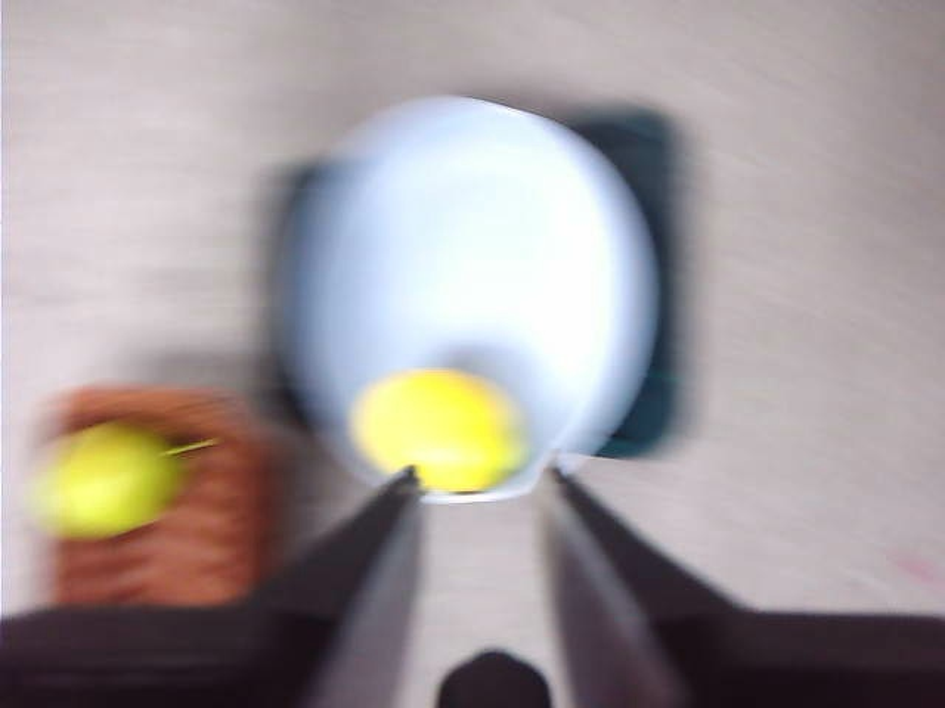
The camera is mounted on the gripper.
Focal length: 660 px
The camera is separated from the plate by 34.7 cm.
Weighing the green apple against the lemon for camera distance, the nearer is the lemon.
A grasp on the lemon requires a jaw opening of about 5.7 cm.
